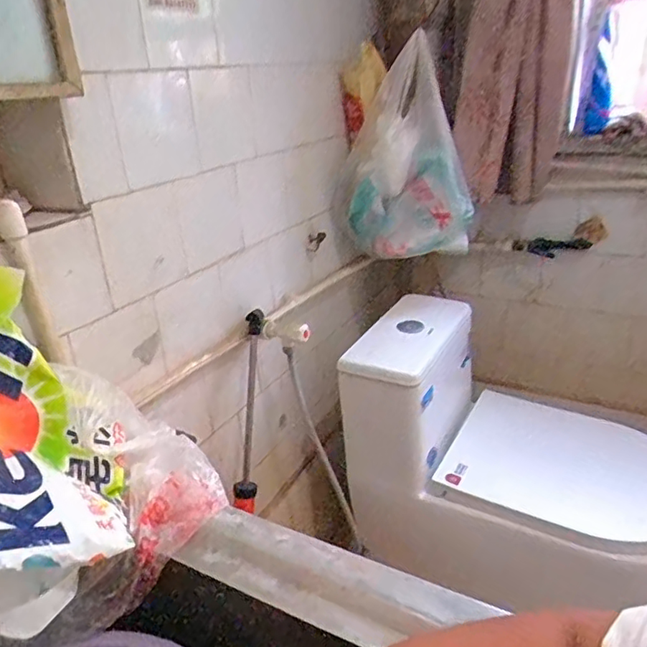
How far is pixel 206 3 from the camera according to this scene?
0.752 m

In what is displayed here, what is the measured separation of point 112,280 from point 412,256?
0.608m

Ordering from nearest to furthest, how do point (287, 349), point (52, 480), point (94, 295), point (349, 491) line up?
point (52, 480), point (94, 295), point (287, 349), point (349, 491)

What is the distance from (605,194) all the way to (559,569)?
0.740 metres

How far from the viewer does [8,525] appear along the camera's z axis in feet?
1.478

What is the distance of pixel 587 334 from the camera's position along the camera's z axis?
1.301 meters

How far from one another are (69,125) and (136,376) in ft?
1.138

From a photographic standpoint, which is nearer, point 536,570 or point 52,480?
point 52,480

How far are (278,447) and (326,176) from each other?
0.535 meters

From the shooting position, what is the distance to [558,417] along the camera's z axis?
3.745 ft

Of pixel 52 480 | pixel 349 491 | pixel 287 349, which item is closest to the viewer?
pixel 52 480

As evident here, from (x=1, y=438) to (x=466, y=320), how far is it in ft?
2.824

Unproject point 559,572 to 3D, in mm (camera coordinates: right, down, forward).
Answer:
(403, 424, 947)

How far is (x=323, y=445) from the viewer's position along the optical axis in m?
1.026

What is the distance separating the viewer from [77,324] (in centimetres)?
68.3

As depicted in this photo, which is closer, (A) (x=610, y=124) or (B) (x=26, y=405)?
(B) (x=26, y=405)

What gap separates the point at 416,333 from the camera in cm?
106.3

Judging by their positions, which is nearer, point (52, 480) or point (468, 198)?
point (52, 480)

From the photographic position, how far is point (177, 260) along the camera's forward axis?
2.691ft

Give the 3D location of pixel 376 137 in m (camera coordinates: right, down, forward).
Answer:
(0.094, -0.332, 0.989)

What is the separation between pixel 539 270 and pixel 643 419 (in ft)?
1.371

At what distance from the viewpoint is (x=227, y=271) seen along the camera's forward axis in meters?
0.892

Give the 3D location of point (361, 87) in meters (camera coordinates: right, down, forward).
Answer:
(0.066, -0.414, 0.974)
